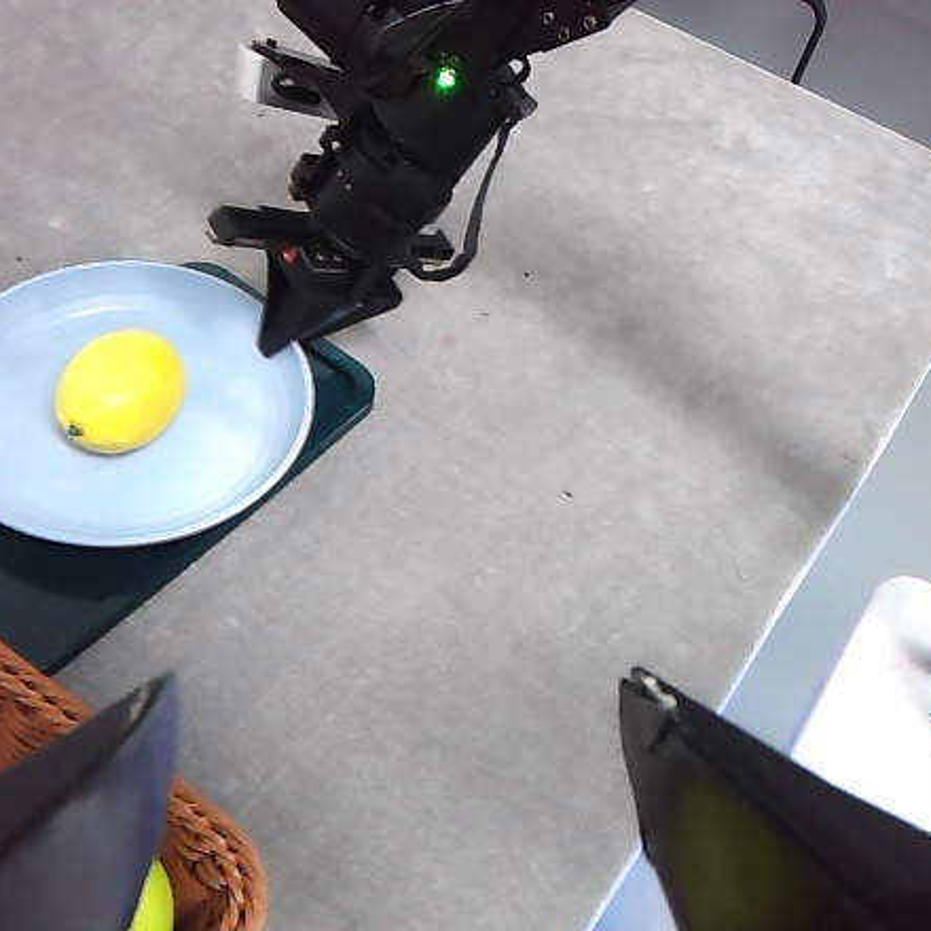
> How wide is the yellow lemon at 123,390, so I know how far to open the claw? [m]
0.065 metres
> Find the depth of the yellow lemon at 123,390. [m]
0.492 metres
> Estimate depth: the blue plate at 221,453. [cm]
52.6 centimetres
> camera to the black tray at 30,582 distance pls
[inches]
18.5 inches
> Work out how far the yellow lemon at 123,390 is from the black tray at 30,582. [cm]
10.7 centimetres
